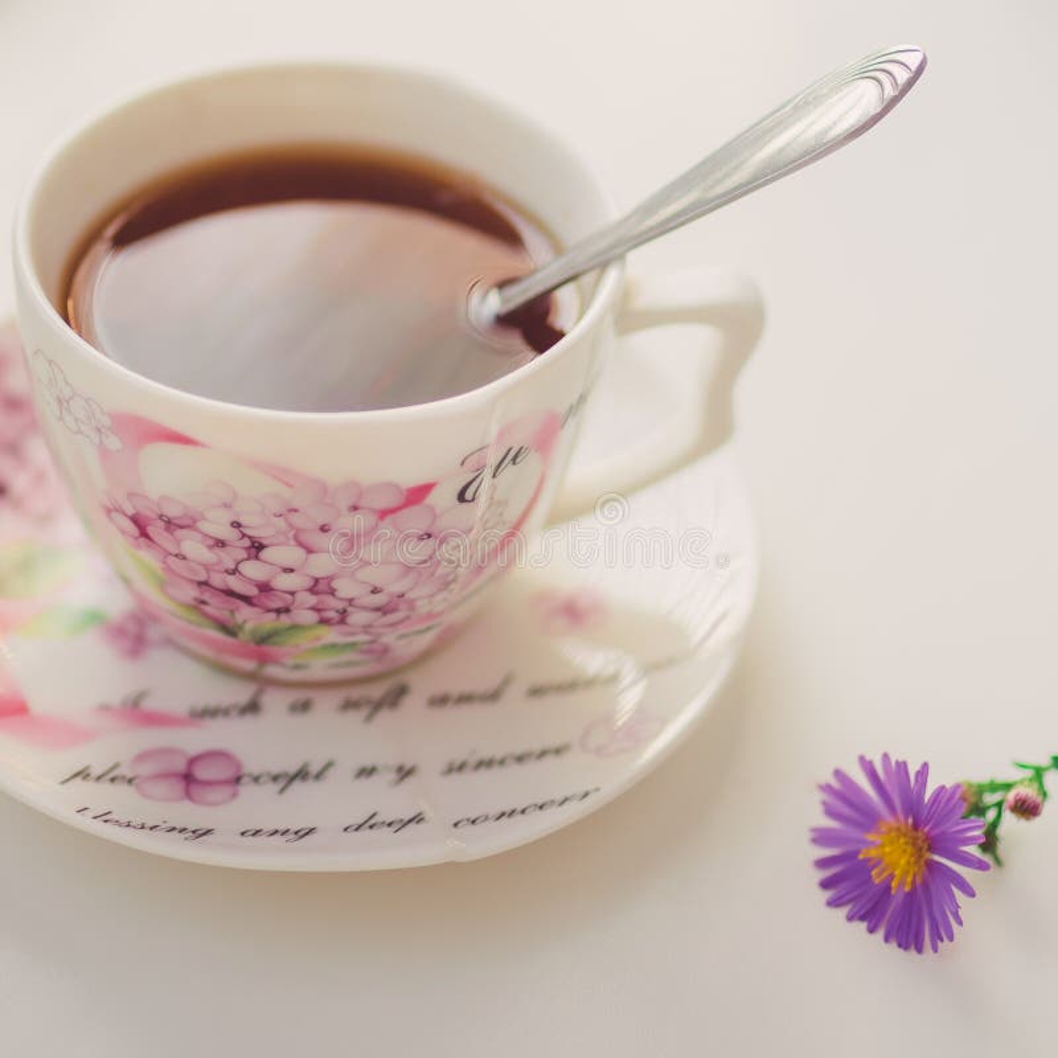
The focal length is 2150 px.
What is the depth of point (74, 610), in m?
0.325
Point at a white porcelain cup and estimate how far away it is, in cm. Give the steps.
Location: (337, 482)
Endpoints: (36, 397), (729, 386)
Apparent size = sqrt((729 - 36)**2 + (397 - 386)**2) = 693 px
Real size ~ 9.7 cm
Distance from the camera = focal length * real size / apparent size = 2150 * 9.7 / 693 = 30.1 cm
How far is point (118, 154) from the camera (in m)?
0.321
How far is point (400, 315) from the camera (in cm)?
32.5
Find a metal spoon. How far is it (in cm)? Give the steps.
Location: (733, 169)
Endpoints: (475, 316), (923, 58)
Apparent size = sqrt((923 - 475)**2 + (316 - 58)**2) = 517 px
Real size ~ 6.8 cm
Distance from the camera = focal length * real size / apparent size = 2150 * 6.8 / 517 = 28.3 cm
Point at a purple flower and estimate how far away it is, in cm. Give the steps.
Location: (897, 852)
Endpoints: (862, 757), (934, 950)
Apparent size = sqrt((934 - 862)**2 + (950 - 757)**2) = 206 px
Real size ~ 3.0 cm
Distance from the camera = focal length * real size / apparent size = 2150 * 3.0 / 206 = 31.3 cm
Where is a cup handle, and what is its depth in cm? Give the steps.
Location: (701, 415)
Endpoints: (577, 516), (730, 275)
Apparent size = sqrt((730 - 577)**2 + (516 - 275)**2) = 285 px
Real size ~ 4.3 cm
Distance from the camera = focal length * real size / apparent size = 2150 * 4.3 / 285 = 32.4 cm
